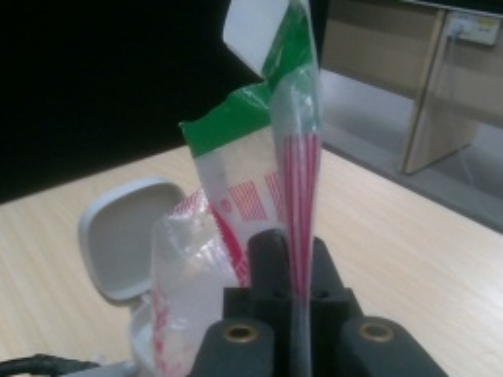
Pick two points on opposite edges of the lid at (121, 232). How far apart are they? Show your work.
Physical span ≈ 7.4 cm
Edges: (100, 290), (142, 179)
Span in pixels = √((142 − 100)² + (290 − 179)²) = 119 px
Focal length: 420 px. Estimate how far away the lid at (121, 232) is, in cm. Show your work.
Distance = focal length × physical span / span in pixels = 420 × 7.4 / 119 = 26.1 cm
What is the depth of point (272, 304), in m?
0.081
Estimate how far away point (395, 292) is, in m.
0.433
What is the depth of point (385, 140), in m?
2.104
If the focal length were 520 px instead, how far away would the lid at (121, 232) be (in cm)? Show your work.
Distance = focal length × physical span / span in pixels = 520 × 7.4 / 119 = 32.3 cm
